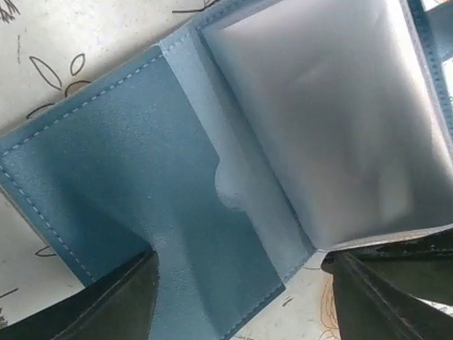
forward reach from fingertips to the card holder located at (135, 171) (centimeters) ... 1.9
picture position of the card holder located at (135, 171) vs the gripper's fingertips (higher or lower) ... higher
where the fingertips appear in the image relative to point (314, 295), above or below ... above
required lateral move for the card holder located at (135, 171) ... left
